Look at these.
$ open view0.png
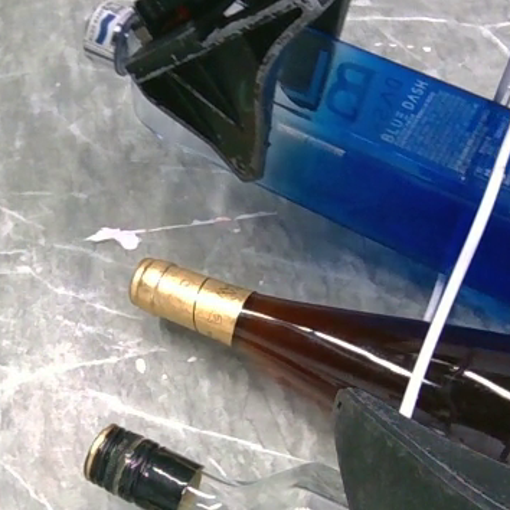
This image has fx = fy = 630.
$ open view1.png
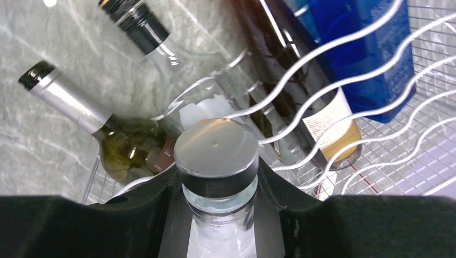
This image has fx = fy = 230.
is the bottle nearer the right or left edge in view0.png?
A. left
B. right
B. right
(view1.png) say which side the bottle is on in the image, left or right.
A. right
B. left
B. left
